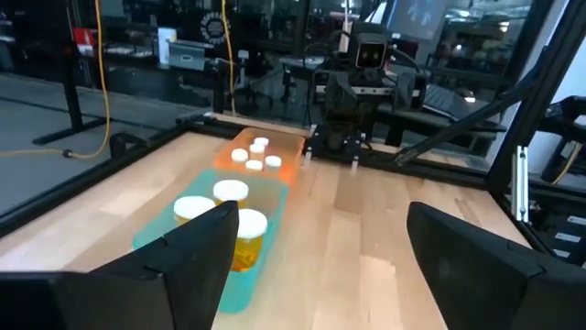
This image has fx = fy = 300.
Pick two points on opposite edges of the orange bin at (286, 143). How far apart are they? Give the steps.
Physical size ~ 13.7 cm
Edges: (226, 144), (300, 162)
Apparent size = sqrt((300 - 226)**2 + (162 - 144)**2) = 76 px
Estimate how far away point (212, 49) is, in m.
1.923
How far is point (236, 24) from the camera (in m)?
2.929
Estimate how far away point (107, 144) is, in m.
2.484
